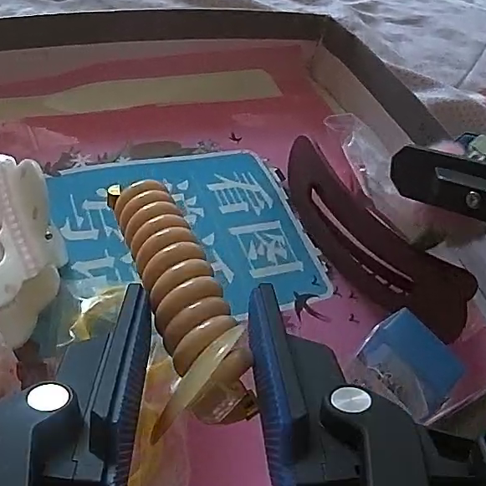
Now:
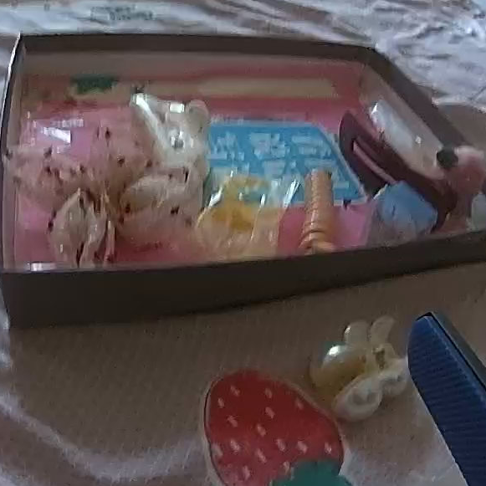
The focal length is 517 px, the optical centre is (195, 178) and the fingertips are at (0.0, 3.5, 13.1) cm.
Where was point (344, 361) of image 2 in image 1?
out of view
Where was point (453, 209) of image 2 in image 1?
[473, 301]
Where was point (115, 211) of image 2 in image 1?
out of view
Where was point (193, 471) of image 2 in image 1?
out of view
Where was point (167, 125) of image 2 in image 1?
out of view
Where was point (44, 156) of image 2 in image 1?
out of view
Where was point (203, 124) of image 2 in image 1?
[41, 197]
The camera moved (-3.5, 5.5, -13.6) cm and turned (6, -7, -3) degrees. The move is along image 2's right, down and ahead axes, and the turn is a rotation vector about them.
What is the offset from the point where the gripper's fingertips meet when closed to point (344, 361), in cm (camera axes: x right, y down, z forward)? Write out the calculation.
In image 1: out of view, so can't triangulate
Depth by eye ≈ 19.9 cm
Right of the camera ≈ 6.2 cm
Down from the camera ≈ 7.6 cm
Offset = (right, down, depth) - fingertips = (6.2, 7.6, 19.9) - (0.0, 3.5, 13.1) = (6.2, 4.1, 6.8) cm
Between the fingers? no
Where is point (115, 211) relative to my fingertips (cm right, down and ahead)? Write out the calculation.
In image 1: out of view, so can't triangulate
Depth by eye ≈ 24.5 cm
Right of the camera = (x - centre x) × depth / focal length = (115 - 195) × 24.5 / 517 = -3.8 cm
Down from the camera = (y - centre y) × depth / focal length = (211 - 178) × 24.5 / 517 = 1.6 cm
Offset = (right, down, depth) - fingertips = (-3.8, 1.6, 24.5) - (0.0, 3.5, 13.1) = (-3.8, -1.9, 11.4) cm
Between the fingers? no
